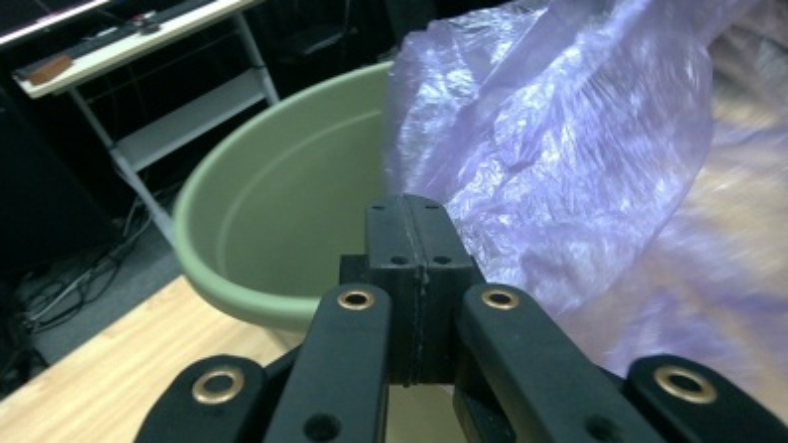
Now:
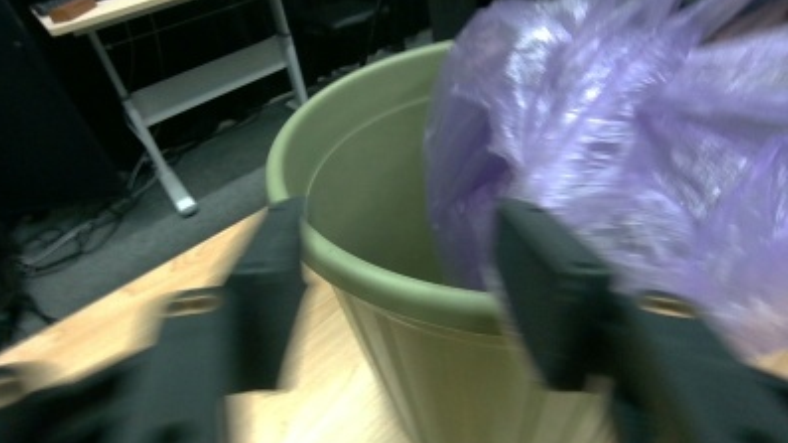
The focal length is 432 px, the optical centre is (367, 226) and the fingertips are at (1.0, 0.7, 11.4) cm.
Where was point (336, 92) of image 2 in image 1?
[259, 126]
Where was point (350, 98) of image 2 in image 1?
[276, 129]
